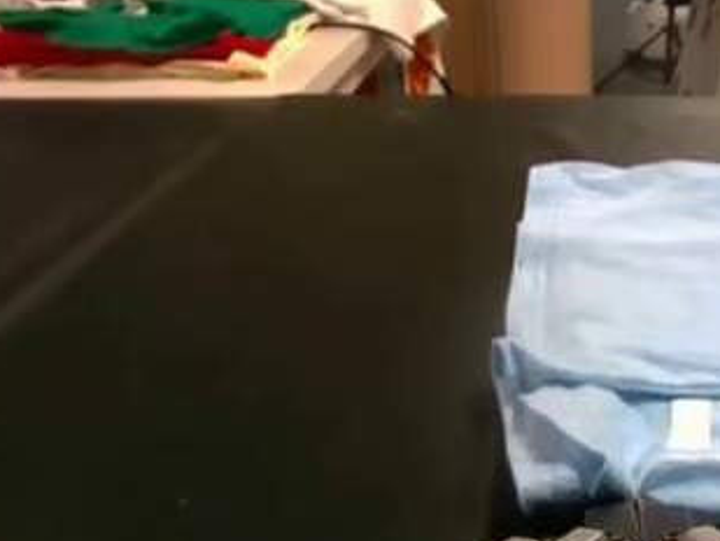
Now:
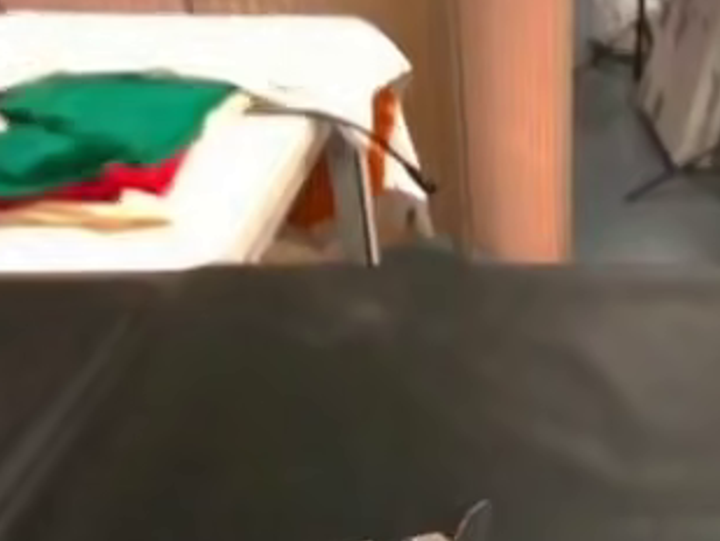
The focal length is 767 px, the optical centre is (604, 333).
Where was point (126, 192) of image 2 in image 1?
[235, 52]
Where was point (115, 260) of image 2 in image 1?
[227, 93]
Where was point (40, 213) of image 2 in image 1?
[174, 68]
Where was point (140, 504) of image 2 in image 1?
[255, 186]
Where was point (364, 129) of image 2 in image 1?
[408, 45]
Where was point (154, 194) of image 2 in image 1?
[255, 55]
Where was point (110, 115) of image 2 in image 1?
[220, 10]
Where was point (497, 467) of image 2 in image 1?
[487, 176]
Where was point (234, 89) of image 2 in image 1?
[308, 8]
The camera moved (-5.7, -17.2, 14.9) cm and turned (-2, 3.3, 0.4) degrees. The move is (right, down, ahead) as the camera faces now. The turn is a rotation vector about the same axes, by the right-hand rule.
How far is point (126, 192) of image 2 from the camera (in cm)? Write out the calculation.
In image 1: (235, 52)
Lens distortion: small
Without the rotation = (235, 52) rotated by (2, -3.3, -0.4) degrees = (171, 15)
Parallax in y = 15 − 192 = -177 px
Pixels from centre = 15 − 333 = -318 px
Depth = (focal length × move down − pixels from centre × move ahead) ÷ parallax = (767 × (-17.2) − (-318) × 14.9) ÷ (-177) = (-13192.4 − (-4738.2)) ÷ (-177) = -8454.2 ÷ (-177) = 47.8 cm
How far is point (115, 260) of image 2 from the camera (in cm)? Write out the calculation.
In image 1: (227, 93)
Lens distortion: small
Without the rotation = (227, 93) rotated by (2, -3.3, -0.4) degrees = (164, 58)
Parallax in y = 58 − 260 = -202 px
Pixels from centre = 58 − 333 = -275 px
Depth = (focal length × move down − pixels from centre × move ahead) ÷ parallax = (767 × (-17.2) − (-275) × 14.9) ÷ (-202) = (-13192.4 − (-4097.5)) ÷ (-202) = -9094.9 ÷ (-202) = 45.0 cm
